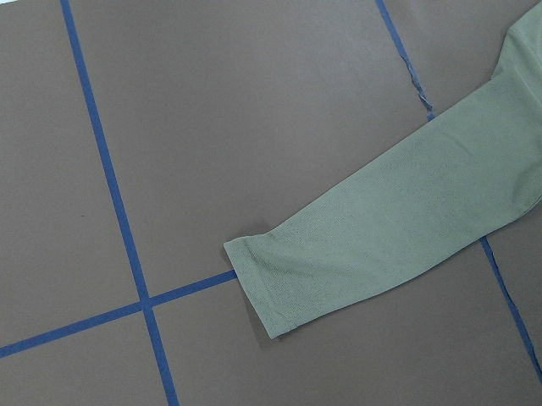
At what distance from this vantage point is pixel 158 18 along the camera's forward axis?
1.617 ft

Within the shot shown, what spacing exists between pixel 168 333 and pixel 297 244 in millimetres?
169

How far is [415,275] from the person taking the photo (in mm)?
462

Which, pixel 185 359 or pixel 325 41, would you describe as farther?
pixel 325 41

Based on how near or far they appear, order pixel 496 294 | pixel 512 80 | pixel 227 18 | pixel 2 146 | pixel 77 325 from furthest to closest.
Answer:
pixel 512 80
pixel 227 18
pixel 496 294
pixel 2 146
pixel 77 325

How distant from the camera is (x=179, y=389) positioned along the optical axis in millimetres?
404

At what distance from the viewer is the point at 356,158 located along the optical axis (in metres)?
0.485

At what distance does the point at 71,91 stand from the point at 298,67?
27.4 cm

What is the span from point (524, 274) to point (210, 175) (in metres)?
0.399

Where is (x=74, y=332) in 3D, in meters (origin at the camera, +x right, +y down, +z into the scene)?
(-0.202, 0.131, 0.403)

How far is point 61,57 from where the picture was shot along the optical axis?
0.465 meters

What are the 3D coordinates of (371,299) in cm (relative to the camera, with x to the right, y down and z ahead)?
(11.4, 10.8, 44.9)

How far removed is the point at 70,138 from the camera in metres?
0.446

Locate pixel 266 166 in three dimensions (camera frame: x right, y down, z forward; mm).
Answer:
(-6, -47, 468)

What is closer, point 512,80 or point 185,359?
point 185,359

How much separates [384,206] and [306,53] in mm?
220

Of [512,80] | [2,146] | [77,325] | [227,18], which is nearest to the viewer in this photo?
[77,325]

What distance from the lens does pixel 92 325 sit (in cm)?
40.7

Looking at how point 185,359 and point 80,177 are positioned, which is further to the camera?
point 80,177

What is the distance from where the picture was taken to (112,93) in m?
0.464

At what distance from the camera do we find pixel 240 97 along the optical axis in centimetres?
48.3

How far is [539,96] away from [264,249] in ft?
1.430

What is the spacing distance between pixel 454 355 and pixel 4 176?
53.8cm
